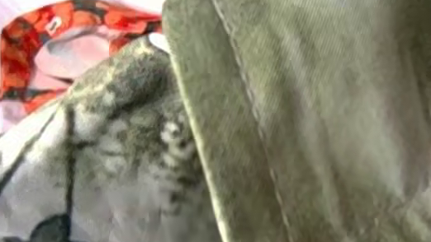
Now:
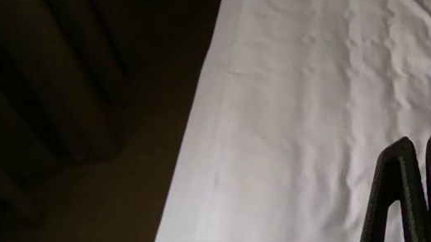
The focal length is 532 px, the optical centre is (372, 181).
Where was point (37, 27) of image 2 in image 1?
out of view
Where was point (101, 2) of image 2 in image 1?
out of view
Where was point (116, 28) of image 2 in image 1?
out of view
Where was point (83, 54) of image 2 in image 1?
out of view
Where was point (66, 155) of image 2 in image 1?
out of view
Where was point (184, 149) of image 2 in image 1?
out of view
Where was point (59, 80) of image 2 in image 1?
out of view
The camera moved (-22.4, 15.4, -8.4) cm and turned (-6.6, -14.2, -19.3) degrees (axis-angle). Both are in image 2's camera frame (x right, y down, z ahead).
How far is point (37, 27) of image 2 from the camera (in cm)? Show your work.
In image 1: out of view, so can't triangulate
Depth by eye: about 110.9 cm
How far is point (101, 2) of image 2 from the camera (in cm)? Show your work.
In image 1: out of view, so can't triangulate
Depth by eye: about 140.0 cm
